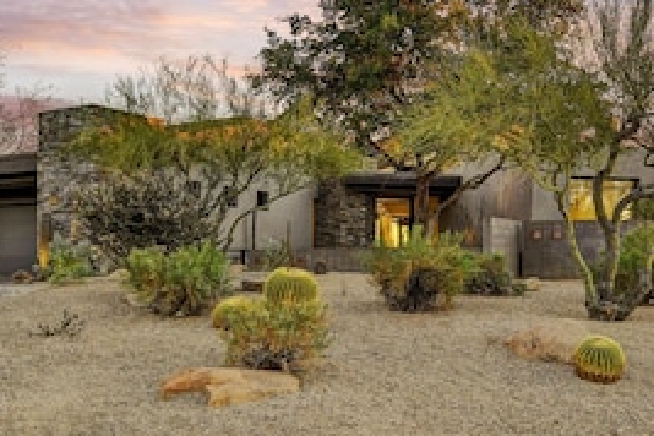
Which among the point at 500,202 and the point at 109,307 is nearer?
the point at 109,307

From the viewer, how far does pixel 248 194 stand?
61.0 feet

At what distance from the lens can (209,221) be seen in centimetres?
1459

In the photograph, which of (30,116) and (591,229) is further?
(30,116)

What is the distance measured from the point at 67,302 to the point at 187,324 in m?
2.36

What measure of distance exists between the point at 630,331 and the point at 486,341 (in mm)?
1810

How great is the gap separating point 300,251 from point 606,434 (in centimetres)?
1607

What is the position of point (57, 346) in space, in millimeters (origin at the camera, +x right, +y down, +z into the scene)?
(-2717, 1315, 7115)

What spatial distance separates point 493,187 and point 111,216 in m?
11.5

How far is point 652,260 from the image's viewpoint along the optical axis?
9.31 m

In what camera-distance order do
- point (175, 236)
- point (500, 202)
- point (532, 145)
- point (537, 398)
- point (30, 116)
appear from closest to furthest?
point (537, 398), point (532, 145), point (175, 236), point (500, 202), point (30, 116)

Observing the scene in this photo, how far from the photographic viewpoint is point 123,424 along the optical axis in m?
4.56

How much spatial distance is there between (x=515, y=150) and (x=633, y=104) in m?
1.79

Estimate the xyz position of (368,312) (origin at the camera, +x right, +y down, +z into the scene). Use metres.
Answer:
(0.53, 1.21, 8.81)

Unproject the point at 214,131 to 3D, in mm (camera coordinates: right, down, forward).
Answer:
(-2214, -1673, 14097)

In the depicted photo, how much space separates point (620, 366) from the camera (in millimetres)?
5689

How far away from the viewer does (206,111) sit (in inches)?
679

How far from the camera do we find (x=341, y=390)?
5332mm

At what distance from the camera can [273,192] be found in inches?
768

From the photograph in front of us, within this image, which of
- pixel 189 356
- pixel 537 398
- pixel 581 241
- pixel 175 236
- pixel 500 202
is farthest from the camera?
pixel 500 202

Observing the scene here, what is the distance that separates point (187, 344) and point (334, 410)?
2.75 m

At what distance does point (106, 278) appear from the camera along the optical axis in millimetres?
12711

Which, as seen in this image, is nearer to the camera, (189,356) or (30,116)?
(189,356)
